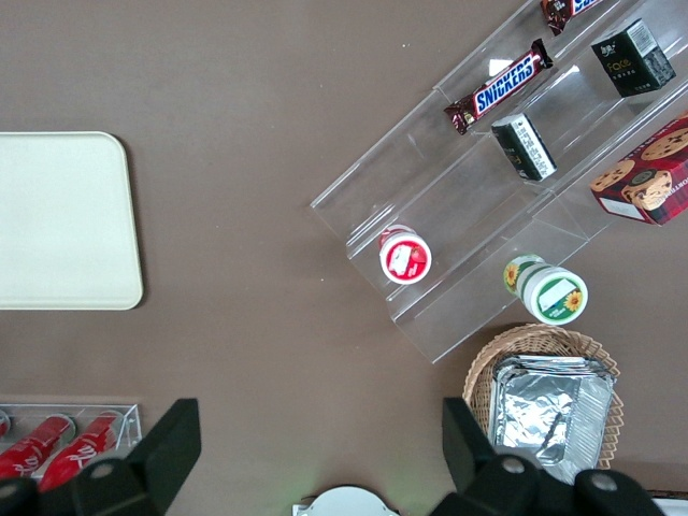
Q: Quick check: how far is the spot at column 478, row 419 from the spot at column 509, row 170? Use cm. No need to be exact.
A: 37 centimetres
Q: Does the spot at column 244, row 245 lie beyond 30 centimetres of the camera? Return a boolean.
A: true
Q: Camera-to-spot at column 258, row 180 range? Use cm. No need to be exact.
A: 60 centimetres
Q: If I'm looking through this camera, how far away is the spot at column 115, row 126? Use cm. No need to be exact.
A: 58 centimetres
